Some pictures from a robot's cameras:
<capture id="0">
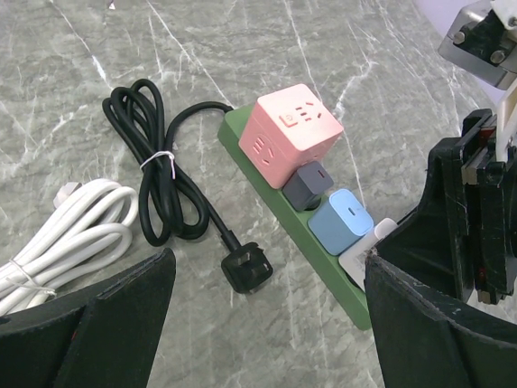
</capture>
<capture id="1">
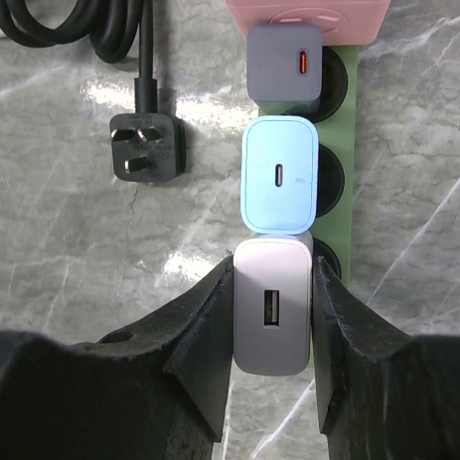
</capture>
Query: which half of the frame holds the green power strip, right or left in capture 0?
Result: right
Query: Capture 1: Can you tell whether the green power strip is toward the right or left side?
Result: right
